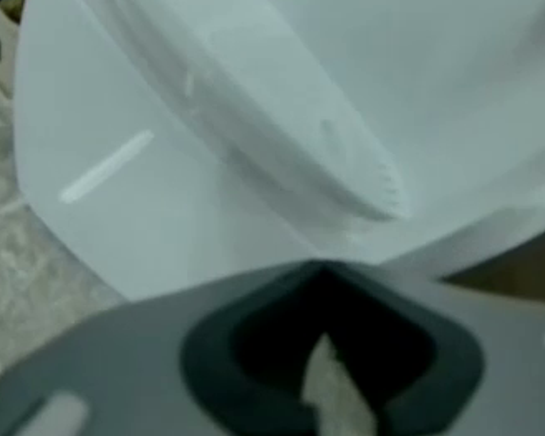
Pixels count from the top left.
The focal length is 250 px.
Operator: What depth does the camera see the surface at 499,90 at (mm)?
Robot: 83 mm
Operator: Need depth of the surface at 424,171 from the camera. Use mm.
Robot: 126 mm
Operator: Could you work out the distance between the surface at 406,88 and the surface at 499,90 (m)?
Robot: 0.052 m
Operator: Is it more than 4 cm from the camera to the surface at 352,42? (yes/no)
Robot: yes
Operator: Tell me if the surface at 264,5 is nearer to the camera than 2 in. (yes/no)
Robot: no
